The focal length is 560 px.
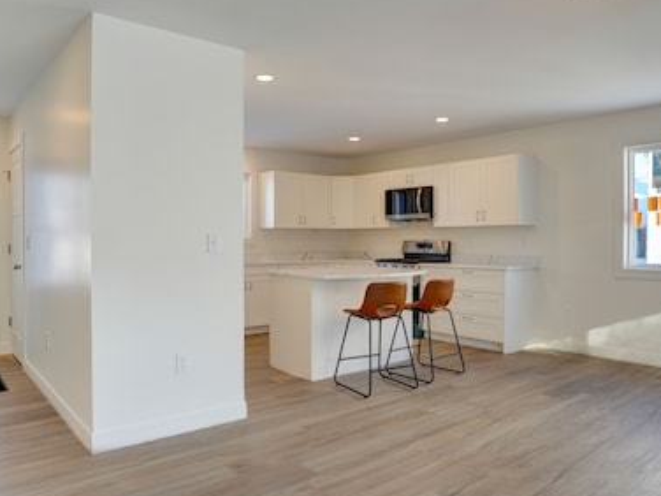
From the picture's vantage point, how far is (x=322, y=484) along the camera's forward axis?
2705mm

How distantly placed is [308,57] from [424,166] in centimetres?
368

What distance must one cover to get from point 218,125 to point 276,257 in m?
4.29

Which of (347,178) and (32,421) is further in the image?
(347,178)

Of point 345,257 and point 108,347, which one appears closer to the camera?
point 108,347

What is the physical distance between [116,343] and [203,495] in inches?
40.4

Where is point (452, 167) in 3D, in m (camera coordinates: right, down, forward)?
(1.43, -0.94, 6.55)

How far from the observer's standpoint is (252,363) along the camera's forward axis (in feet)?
17.1

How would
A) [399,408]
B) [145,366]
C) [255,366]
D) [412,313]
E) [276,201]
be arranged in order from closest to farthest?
[145,366]
[399,408]
[255,366]
[412,313]
[276,201]

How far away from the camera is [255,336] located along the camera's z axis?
21.8 feet

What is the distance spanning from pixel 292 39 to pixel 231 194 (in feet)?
3.38

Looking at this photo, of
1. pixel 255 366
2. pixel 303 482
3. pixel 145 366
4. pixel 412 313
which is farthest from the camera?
pixel 412 313

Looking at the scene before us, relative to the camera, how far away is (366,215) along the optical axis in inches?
302

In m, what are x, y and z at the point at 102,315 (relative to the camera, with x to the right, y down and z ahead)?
(-1.27, 0.38, 3.08)

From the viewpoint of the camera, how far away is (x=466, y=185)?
639cm

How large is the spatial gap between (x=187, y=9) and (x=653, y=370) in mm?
4815

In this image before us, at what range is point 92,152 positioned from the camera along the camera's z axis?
3049 millimetres

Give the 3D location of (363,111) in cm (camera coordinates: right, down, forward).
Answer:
(31, -131, 535)

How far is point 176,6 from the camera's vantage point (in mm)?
2913

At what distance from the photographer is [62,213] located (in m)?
3.60

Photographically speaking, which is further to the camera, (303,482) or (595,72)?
(595,72)

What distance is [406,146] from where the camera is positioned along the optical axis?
24.1ft

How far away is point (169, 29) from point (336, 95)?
182cm
